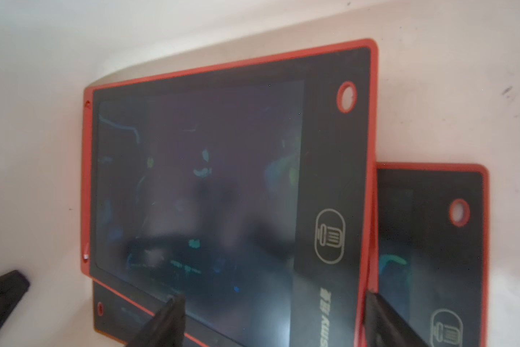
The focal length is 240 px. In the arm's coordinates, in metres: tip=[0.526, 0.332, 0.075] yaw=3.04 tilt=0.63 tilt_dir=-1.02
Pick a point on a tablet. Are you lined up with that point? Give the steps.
Tablet: pixel (229, 159)
Spot straight below the gripper: (287, 291)
Offset right in the image ~ -0.034 m
Offset up in the image ~ 0.056 m
Image right, in the arm's axes = (cos(yaw), sin(yaw)) = (cos(3.04), sin(3.04)) = (-0.995, 0.101)
Image up, in the arm's axes = (-sin(yaw), cos(yaw)) = (-0.101, -0.995)
Move = offset right * image right + offset up * image up = -0.034 * (-0.995, 0.101) + 0.056 * (-0.101, -0.995) = (0.028, -0.059) m
New position = tip + move = (0.526, 0.332) + (0.028, -0.059) = (0.554, 0.273) m
Distance to move = sqrt(0.028**2 + (-0.059)**2) = 0.065 m
Lined up (within 0.02 m)? 0.065 >= 0.02, so no
